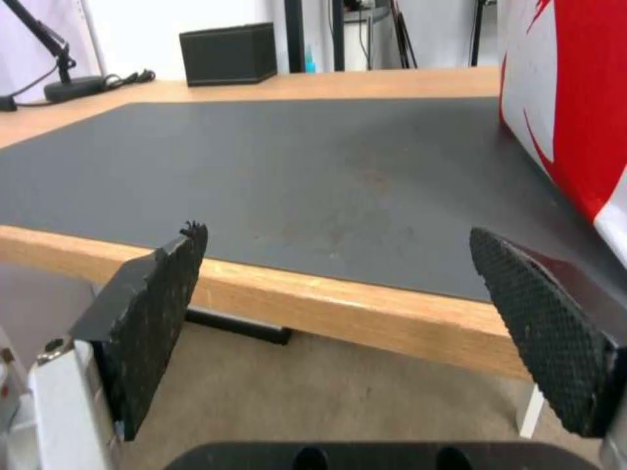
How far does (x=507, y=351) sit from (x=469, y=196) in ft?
0.42

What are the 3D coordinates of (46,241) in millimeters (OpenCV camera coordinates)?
(-269, 7, 318)

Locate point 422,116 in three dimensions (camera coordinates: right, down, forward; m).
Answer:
(0.157, -0.127, 0.466)

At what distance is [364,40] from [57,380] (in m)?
2.07

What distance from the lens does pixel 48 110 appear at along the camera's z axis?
783mm

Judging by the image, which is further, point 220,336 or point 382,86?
point 220,336

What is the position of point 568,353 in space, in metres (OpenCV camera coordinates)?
(0.064, 0.023, 0.080)

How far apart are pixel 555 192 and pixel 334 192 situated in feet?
0.66

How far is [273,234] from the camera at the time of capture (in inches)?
11.10

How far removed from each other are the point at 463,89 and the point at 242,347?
1.05 metres

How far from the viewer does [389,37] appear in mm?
2745

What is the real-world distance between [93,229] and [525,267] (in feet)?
1.20

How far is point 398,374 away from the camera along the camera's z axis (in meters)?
1.11

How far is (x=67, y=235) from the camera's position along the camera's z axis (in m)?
0.32

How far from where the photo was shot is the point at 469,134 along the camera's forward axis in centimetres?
39.8

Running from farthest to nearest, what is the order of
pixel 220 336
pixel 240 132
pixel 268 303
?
pixel 220 336 > pixel 240 132 > pixel 268 303

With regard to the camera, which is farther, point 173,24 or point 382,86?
point 173,24

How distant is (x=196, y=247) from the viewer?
123 mm

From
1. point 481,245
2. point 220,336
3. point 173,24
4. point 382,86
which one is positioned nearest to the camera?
point 481,245

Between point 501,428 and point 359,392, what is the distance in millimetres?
426

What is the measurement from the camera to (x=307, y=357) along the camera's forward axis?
119.8 cm

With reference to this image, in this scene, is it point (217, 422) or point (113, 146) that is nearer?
point (113, 146)

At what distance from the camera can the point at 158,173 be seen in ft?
1.32
